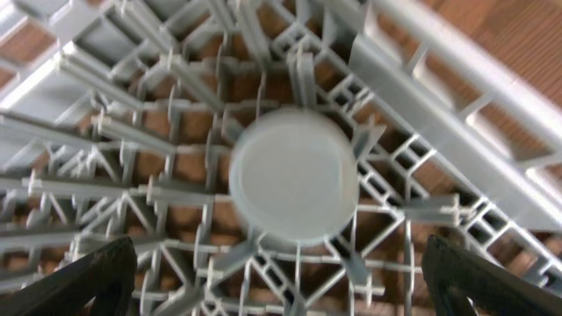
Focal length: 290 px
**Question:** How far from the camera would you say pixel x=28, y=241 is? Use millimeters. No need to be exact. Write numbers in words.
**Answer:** two hundred millimetres

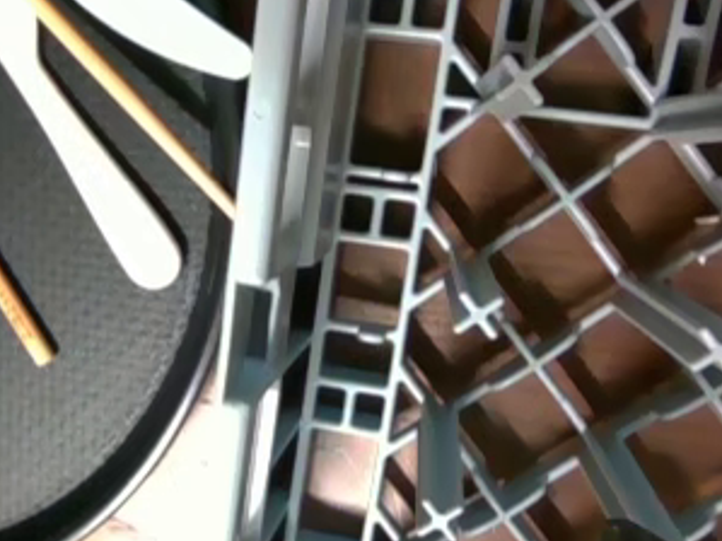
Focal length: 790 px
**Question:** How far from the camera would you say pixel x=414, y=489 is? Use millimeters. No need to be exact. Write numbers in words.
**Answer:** two hundred ninety-two millimetres

